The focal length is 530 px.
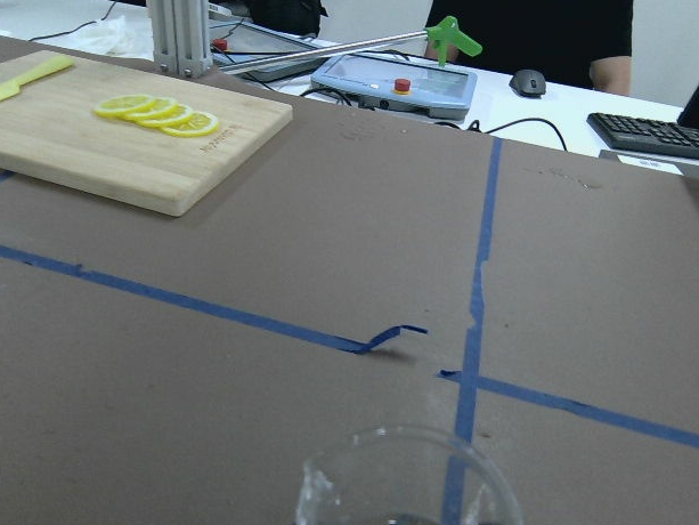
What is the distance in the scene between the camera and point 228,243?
0.40 metres

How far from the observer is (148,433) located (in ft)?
0.86

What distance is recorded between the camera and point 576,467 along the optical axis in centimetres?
27.3

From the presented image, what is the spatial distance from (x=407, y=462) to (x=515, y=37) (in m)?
1.35

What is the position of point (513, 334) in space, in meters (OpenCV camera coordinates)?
(0.110, 0.048, 0.352)

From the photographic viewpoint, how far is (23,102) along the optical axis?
0.52 metres

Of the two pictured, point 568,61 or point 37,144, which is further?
point 568,61

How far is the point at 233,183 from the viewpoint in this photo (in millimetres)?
472

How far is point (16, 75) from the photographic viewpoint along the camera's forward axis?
22.51 inches

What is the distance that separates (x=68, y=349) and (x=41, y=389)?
0.03 m

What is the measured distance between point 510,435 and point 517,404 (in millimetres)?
23

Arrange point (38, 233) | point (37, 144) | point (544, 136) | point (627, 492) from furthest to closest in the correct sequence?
point (544, 136) > point (37, 144) > point (38, 233) > point (627, 492)

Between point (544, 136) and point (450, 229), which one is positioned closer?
point (450, 229)

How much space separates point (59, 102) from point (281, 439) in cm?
44.1

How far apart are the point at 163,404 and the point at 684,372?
32.2 cm

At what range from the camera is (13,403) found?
267 millimetres

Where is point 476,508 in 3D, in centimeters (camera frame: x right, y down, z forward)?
(4.0, 7.8, 16.8)

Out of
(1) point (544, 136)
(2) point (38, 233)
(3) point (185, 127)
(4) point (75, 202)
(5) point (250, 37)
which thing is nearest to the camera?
(2) point (38, 233)

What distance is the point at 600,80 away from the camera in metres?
1.27

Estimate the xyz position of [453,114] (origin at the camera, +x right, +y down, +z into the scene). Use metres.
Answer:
(0.184, -0.263, 0.937)

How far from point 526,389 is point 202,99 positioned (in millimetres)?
450

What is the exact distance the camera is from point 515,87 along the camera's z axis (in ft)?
3.72

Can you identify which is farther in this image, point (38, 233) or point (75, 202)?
point (75, 202)
